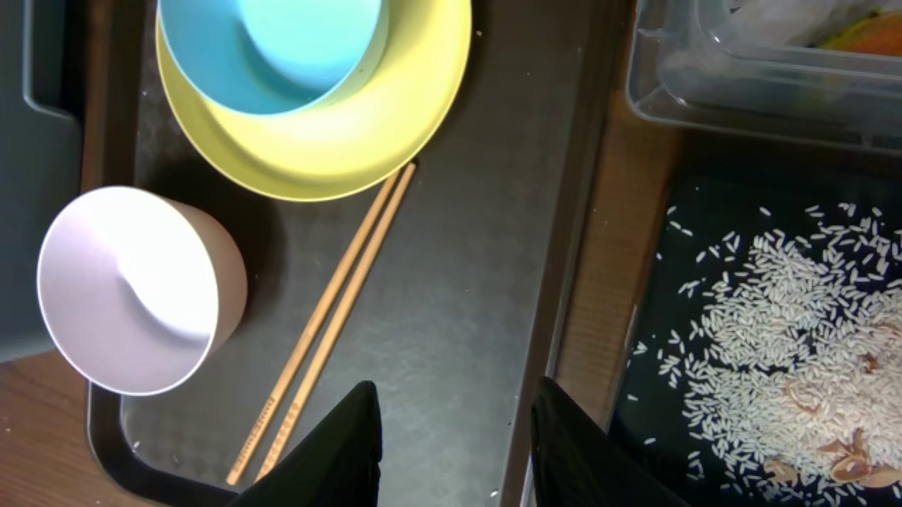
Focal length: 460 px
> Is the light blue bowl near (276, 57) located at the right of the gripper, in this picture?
no
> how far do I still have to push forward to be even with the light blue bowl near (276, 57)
Estimated 22.2 cm.
